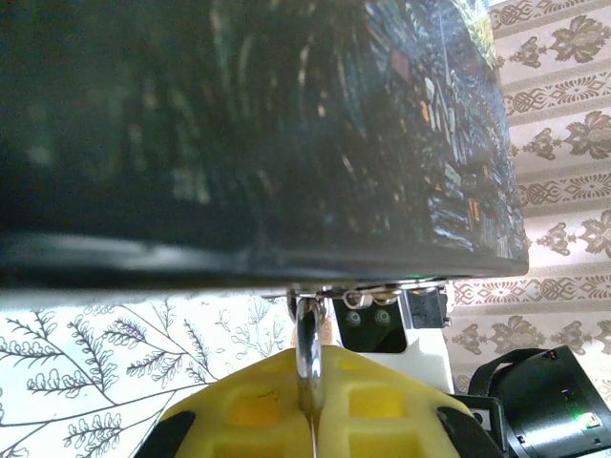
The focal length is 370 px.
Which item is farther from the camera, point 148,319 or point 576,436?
point 576,436

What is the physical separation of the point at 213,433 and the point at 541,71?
0.667 metres

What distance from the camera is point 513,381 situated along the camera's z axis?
9.34 inches

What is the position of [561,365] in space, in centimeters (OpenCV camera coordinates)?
(15.5, 8.4, 22.6)

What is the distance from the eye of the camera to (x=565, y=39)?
21.17 inches

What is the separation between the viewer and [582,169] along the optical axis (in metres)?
0.525

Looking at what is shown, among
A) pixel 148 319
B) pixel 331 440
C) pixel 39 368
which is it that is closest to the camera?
pixel 331 440

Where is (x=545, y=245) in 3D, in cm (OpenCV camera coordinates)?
(34.7, 2.4, 54.0)

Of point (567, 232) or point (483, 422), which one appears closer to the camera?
point (483, 422)

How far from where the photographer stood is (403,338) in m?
0.202

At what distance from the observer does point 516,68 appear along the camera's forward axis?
56.3 centimetres

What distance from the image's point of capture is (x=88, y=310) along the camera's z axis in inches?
4.57

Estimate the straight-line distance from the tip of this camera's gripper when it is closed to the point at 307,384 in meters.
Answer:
0.026

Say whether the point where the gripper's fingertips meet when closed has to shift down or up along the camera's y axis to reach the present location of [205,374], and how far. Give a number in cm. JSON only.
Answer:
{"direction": "down", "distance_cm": 2.9}

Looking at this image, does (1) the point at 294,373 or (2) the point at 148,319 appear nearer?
(1) the point at 294,373

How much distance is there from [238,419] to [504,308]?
590mm

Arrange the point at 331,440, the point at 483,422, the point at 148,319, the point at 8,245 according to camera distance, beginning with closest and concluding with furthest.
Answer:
the point at 8,245
the point at 331,440
the point at 148,319
the point at 483,422

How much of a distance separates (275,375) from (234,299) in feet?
0.383

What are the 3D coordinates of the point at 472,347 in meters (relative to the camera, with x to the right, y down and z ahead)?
(0.254, 0.184, 0.575)

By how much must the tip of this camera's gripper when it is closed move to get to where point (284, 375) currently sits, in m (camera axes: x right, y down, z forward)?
(-0.007, -0.005, -0.019)

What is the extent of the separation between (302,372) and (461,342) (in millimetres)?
587

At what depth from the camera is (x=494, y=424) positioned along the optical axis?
0.587ft

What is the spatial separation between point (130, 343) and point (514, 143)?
0.597 metres

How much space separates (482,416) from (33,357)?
191 millimetres

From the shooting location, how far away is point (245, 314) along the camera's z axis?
0.195 m

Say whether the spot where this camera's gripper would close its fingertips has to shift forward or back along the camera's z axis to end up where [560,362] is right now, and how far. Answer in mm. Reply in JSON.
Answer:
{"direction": "forward", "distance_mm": 134}

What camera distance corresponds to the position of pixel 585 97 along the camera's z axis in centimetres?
52.6
